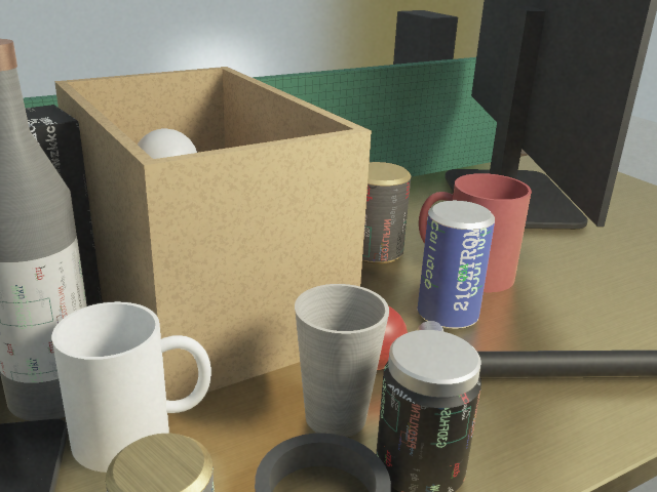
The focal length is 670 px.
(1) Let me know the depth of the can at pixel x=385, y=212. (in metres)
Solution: The can at pixel x=385, y=212 sits 0.793 m from the camera.
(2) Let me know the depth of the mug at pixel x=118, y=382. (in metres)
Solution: The mug at pixel x=118, y=382 sits 0.469 m from the camera.
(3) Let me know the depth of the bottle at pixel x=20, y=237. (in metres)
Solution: The bottle at pixel x=20, y=237 sits 0.476 m from the camera.
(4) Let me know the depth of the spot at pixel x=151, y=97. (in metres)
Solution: The spot at pixel x=151, y=97 sits 0.754 m from the camera.
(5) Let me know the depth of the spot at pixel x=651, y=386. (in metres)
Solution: The spot at pixel x=651, y=386 sits 0.627 m from the camera.
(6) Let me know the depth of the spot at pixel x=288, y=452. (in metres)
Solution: The spot at pixel x=288, y=452 sits 0.499 m from the camera.
